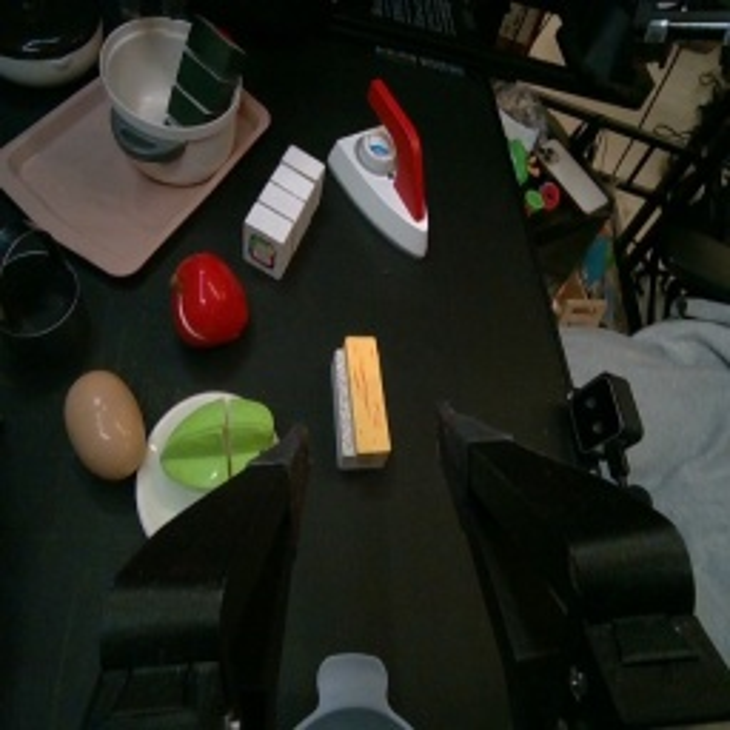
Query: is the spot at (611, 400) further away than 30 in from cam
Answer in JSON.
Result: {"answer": false}
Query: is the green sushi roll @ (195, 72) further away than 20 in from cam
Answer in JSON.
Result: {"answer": false}
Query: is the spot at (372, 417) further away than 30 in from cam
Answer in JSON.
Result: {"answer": false}
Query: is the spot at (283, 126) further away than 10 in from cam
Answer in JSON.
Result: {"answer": true}
